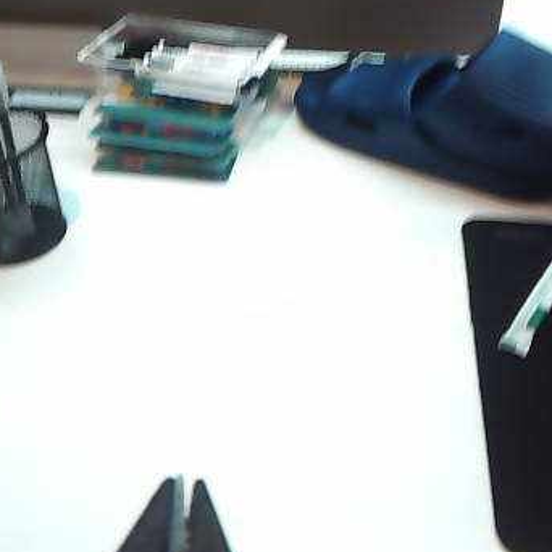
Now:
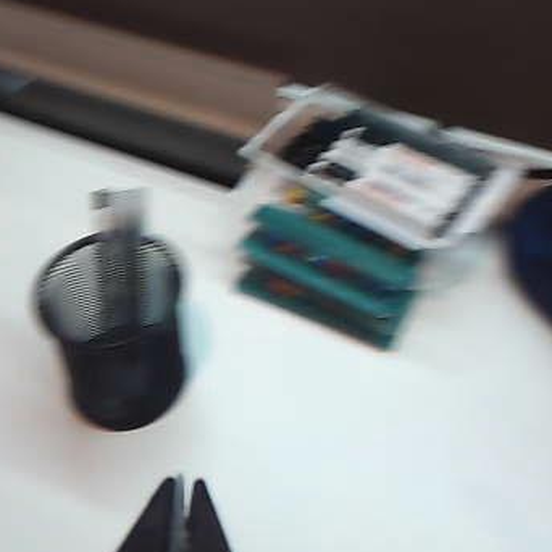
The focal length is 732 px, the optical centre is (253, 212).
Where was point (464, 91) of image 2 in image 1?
[245, 13]
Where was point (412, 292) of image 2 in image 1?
[236, 141]
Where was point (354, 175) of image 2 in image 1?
[171, 66]
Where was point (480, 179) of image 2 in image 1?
[263, 48]
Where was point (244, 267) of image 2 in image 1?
[99, 154]
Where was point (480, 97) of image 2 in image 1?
[258, 16]
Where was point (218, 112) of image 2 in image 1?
[54, 72]
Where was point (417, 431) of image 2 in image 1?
[254, 222]
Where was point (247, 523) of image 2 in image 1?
[134, 296]
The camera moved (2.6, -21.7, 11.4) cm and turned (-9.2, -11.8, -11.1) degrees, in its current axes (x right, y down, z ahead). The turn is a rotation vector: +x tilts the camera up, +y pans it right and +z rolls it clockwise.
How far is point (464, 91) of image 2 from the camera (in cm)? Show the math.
Match in image 1: (245, 13)
Lens distortion: small
Corrected for the turn = (245, 13) rotated by (9.2, 11.8, 11.1) degrees = (456, -109)
Parallax in y = -109 - 91 = -200 px
Pixels from centre = -109 - 212 = -321 px
Depth = (focal length × move down - pixels from centre × move ahead) / parallax = (732 × (-21.7) - (-321) × 11.4) / (-200) = (-15884.4 - (-3659.4)) / (-200) = -12225 / (-200) = 61.1 cm
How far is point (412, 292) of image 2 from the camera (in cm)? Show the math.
Match in image 1: (236, 141)
Lens distortion: small
Corrected for the turn = (236, 141) rotated by (9.2, 11.8, 11.1) degrees = (416, 30)
Parallax in y = 30 - 292 = -262 px
Pixels from centre = 30 - 212 = -182 px
Depth = (focal length × move down - pixels from centre × move ahead) / parallax = (732 × (-21.7) - (-182) × 11.4) / (-262) = (-15884.4 - (-2074.8)) / (-262) = -13809.6 / (-262) = 52.7 cm
